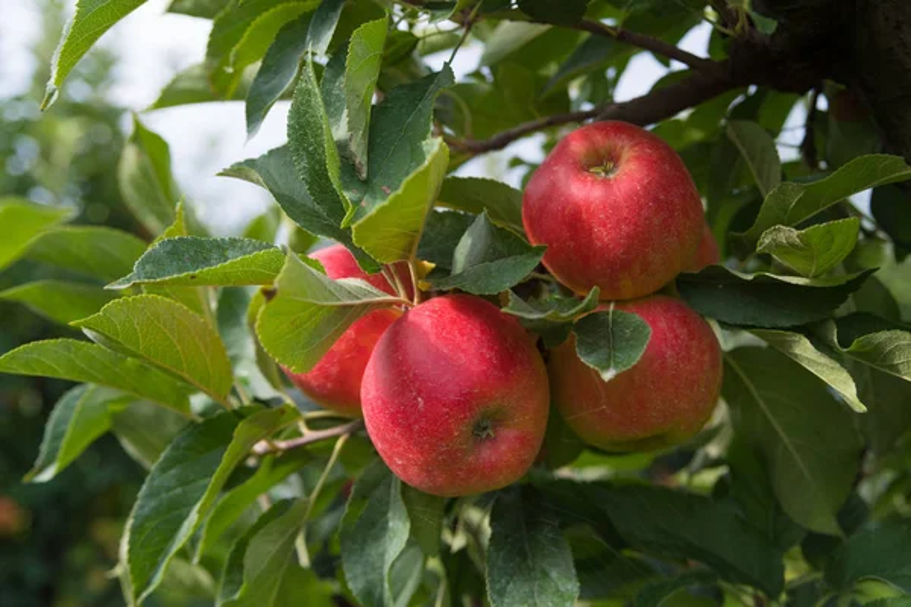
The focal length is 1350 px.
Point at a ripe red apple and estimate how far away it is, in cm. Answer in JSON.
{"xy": [456, 396], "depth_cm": 51.9}
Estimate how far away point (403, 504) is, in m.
0.591
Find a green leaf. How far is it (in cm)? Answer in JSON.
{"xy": [765, 296], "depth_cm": 56.1}
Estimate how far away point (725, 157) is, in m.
0.675
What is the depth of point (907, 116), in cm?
57.4
